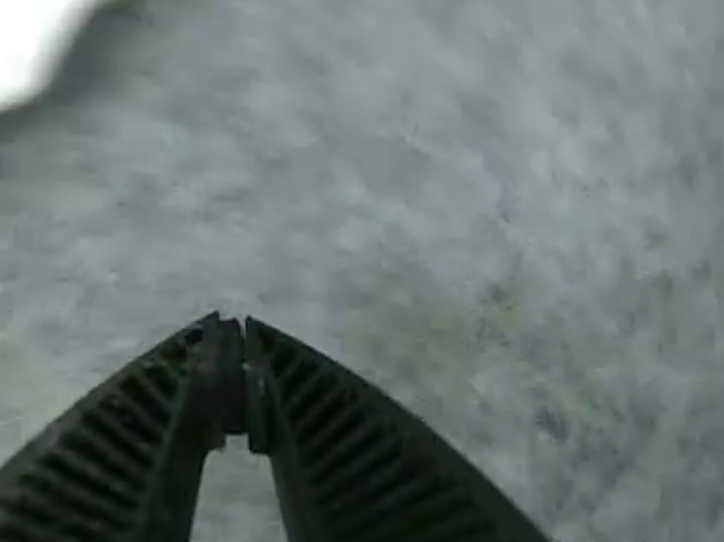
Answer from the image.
distance camera to point (x=554, y=310) - 172 millimetres
estimated depth of point (x=607, y=65) - 160 millimetres
lens-to-point (x=358, y=435) distance - 107 millimetres
depth of point (x=513, y=133) - 161 millimetres
point (x=641, y=401) vs point (x=76, y=423) nearer - point (x=76, y=423)
distance camera to point (x=573, y=465) - 183 millimetres
dist point (x=76, y=423) to point (x=607, y=65) - 113 millimetres
